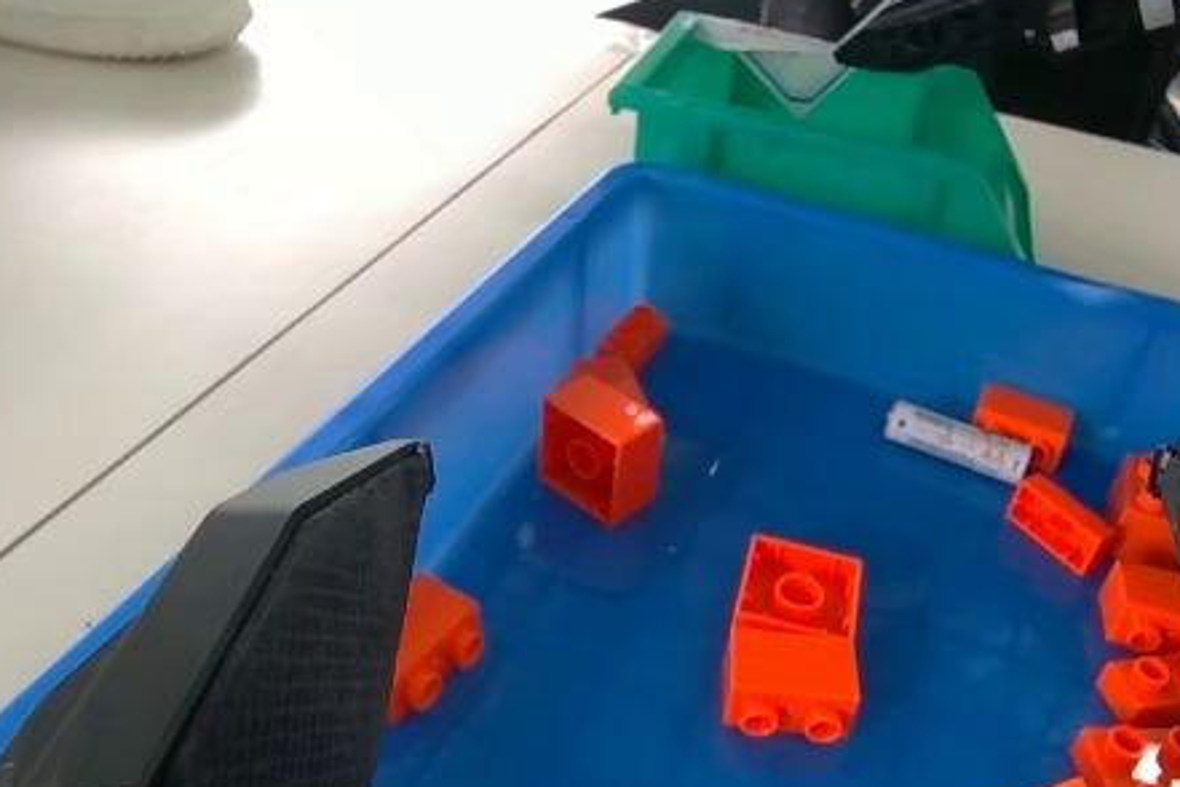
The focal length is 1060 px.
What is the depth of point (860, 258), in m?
0.352
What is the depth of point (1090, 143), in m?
0.655
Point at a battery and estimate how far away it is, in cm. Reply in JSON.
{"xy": [956, 443], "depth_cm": 33.2}
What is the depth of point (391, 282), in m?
0.396
